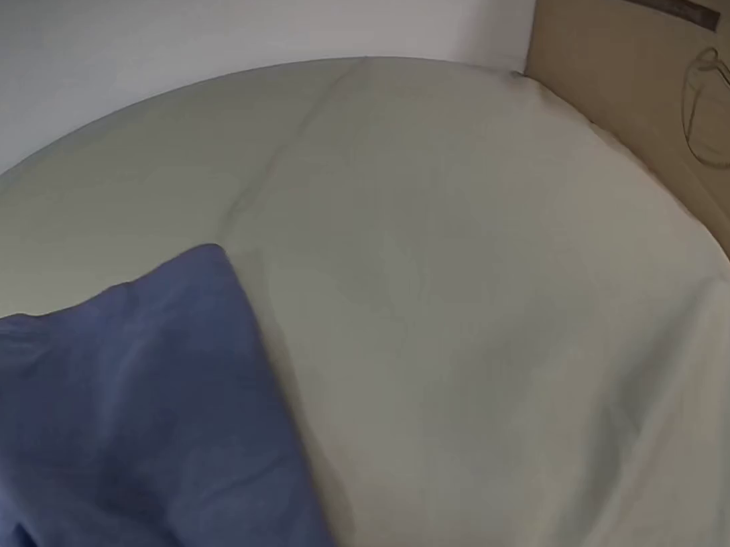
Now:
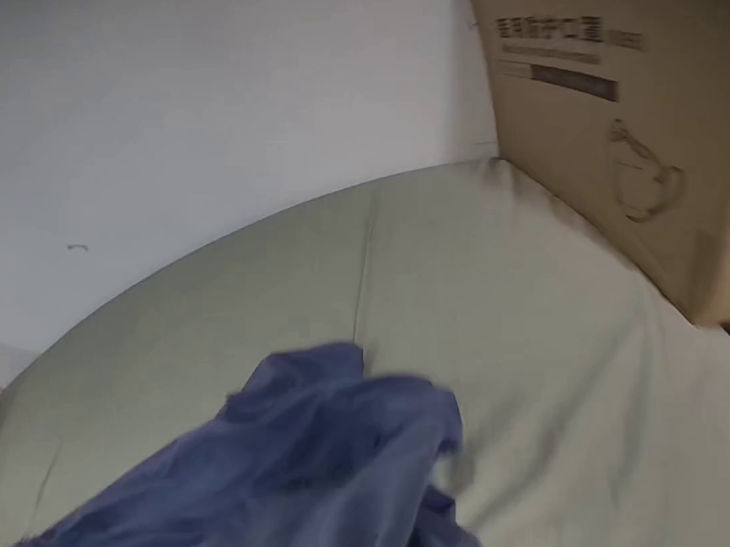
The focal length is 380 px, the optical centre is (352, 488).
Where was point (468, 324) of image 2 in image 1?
[457, 192]
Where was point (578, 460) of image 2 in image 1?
[655, 497]
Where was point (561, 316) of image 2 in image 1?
[615, 230]
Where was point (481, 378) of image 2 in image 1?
[473, 274]
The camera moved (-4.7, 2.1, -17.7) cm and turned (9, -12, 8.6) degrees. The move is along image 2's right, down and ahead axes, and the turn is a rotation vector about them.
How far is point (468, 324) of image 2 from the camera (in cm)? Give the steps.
Match in image 1: (457, 192)
Lens distortion: too large to triangulate
Depth ≈ 34.6 cm
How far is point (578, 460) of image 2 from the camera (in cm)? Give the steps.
Match in image 1: (655, 497)
Lens distortion: too large to triangulate
Depth ≈ 25.6 cm
